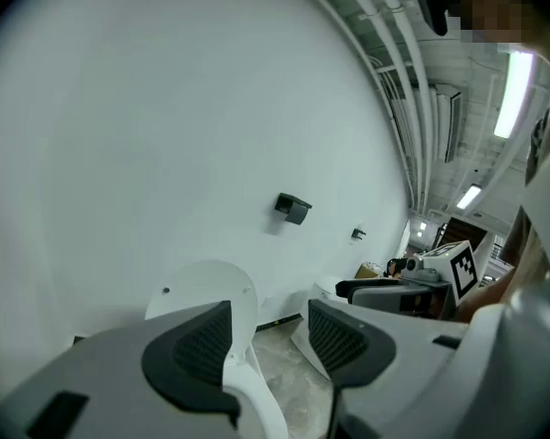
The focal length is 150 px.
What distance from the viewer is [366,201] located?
1553 mm

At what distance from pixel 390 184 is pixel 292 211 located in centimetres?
213.9

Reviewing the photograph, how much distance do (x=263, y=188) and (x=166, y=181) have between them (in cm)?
43.7

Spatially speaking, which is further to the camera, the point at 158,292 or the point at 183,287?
the point at 183,287

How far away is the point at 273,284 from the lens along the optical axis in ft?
3.33

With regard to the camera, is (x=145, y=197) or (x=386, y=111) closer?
(x=145, y=197)

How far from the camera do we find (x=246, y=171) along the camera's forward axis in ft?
2.21

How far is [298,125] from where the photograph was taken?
2.504ft

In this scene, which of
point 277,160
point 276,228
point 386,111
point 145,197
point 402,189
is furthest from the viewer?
point 402,189

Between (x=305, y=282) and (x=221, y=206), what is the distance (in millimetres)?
1028

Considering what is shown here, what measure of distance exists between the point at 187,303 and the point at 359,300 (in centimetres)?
43.3

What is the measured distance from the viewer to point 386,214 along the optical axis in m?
2.23

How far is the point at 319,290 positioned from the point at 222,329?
3.477ft

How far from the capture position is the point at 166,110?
16.19 inches

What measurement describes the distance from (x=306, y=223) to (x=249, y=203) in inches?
18.72

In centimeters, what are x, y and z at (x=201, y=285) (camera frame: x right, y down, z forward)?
(-21.1, 18.7, 37.8)

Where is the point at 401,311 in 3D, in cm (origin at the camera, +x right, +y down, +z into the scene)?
(13.7, 9.7, 11.6)

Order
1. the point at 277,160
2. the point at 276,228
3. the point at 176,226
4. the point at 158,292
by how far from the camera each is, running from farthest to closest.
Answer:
the point at 276,228 > the point at 277,160 > the point at 176,226 > the point at 158,292

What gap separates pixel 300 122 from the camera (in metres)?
0.76

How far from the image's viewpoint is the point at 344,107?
0.93 m

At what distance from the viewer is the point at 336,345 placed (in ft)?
0.24

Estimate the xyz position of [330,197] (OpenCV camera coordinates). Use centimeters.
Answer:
(42.7, -17.5, 111.4)
